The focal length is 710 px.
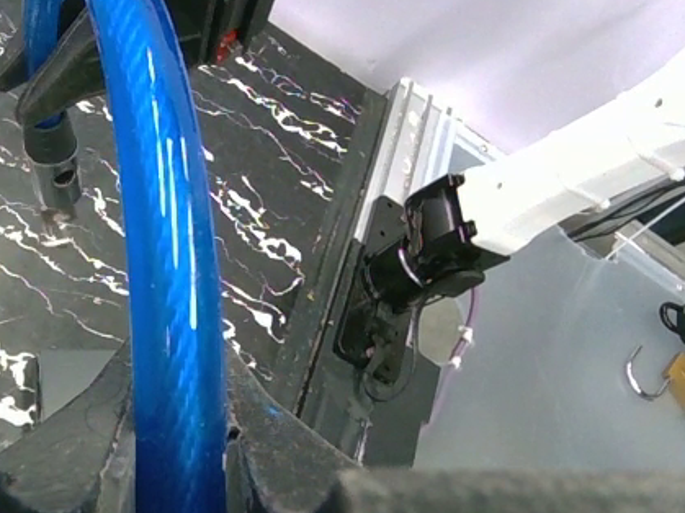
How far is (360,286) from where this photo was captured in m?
0.705

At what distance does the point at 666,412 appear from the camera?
912 mm

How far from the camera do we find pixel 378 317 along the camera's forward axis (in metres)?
0.693

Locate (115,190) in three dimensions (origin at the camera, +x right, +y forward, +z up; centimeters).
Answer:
(-19.7, 59.1, 5.8)

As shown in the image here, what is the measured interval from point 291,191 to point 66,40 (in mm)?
467

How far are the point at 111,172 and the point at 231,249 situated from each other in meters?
0.128

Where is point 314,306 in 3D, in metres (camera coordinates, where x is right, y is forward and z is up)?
(-0.029, 0.671, -0.047)

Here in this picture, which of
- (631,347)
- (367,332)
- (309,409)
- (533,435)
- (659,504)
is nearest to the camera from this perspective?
(659,504)

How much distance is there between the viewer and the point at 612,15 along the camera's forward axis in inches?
31.23

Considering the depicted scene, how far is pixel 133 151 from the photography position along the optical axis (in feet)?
0.330

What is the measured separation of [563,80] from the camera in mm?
864

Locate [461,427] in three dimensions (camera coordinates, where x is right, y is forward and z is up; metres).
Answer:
(0.109, 0.714, -0.164)

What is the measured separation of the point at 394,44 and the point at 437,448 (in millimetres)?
460

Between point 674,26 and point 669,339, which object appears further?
point 669,339

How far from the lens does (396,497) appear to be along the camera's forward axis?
0.112 feet

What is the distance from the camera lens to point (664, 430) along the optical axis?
895 mm

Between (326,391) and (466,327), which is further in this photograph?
(466,327)

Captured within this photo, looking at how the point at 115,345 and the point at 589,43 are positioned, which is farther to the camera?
the point at 589,43

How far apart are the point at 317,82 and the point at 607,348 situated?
45.8cm

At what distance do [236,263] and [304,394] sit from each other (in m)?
0.130

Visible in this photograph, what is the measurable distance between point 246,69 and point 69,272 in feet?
1.057

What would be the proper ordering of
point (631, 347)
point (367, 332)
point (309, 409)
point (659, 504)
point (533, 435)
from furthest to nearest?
point (631, 347)
point (533, 435)
point (367, 332)
point (309, 409)
point (659, 504)

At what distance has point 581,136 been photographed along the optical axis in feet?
1.801
